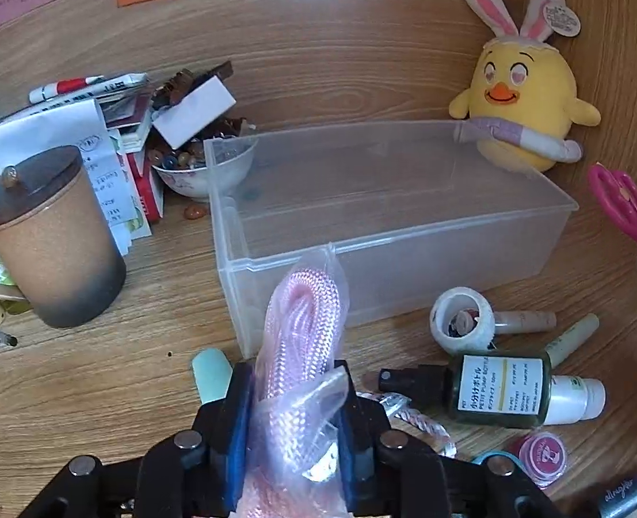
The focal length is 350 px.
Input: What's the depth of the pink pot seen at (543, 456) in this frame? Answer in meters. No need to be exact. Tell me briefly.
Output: It's 0.14 m away.
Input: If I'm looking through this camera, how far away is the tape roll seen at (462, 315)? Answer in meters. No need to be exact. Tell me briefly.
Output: Its depth is about 0.20 m.
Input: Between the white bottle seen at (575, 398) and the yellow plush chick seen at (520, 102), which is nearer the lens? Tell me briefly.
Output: Pretty sure it's the white bottle.
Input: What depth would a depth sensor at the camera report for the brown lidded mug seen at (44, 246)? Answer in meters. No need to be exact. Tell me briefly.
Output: Somewhere near 0.17 m.
